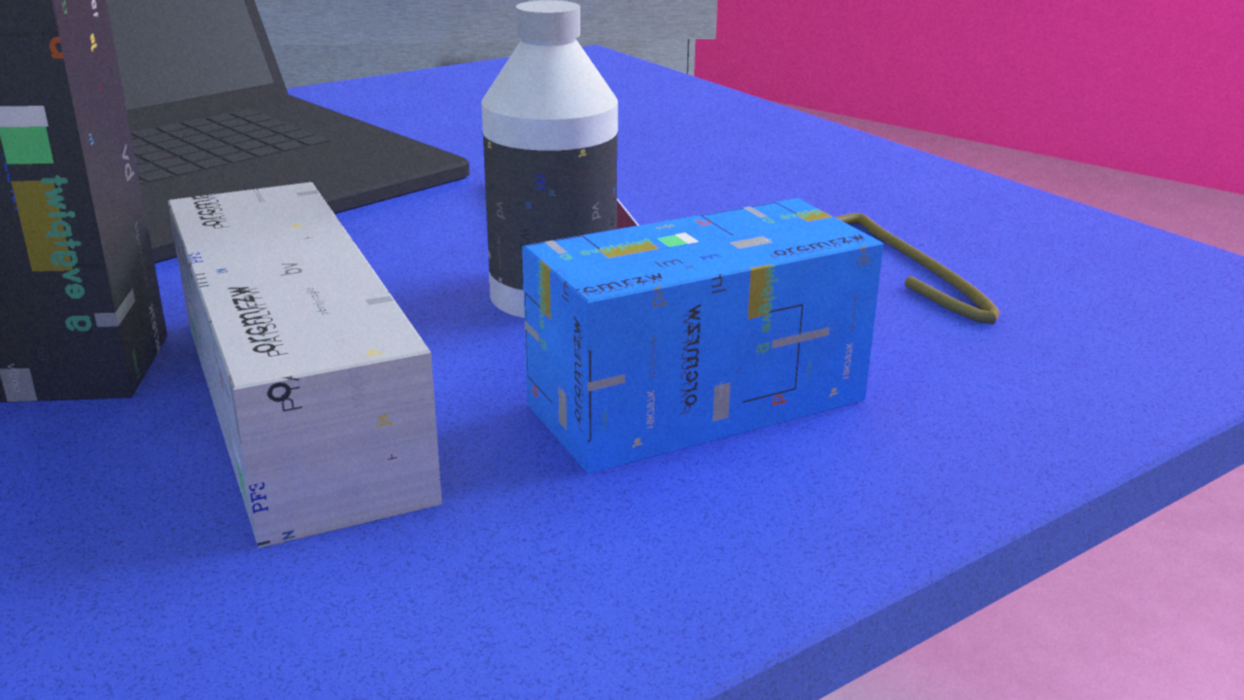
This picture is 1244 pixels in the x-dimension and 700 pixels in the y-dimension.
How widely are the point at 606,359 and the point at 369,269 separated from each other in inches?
4.27

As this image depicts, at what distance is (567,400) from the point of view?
1.522 ft

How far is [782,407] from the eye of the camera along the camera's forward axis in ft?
1.62

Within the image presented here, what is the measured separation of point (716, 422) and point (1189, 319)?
0.28m

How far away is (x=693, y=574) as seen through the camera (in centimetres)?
40.4

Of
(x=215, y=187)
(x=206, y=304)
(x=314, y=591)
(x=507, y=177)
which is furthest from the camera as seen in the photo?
(x=215, y=187)

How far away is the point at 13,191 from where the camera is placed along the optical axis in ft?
1.53

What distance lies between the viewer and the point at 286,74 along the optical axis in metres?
1.70

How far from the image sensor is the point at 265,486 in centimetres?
40.5

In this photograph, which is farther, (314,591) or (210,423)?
(210,423)

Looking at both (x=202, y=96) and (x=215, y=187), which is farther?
(x=202, y=96)

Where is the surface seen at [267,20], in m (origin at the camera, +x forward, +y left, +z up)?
(1.457, 0.440, 0.409)

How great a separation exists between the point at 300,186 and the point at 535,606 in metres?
0.27

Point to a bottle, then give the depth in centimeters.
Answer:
(545, 146), 54.6 centimeters

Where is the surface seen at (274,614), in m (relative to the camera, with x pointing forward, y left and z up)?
(0.383, 0.113, -0.086)

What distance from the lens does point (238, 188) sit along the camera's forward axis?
725mm

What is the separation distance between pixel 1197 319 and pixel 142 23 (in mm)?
734

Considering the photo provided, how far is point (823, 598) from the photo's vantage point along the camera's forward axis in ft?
1.29
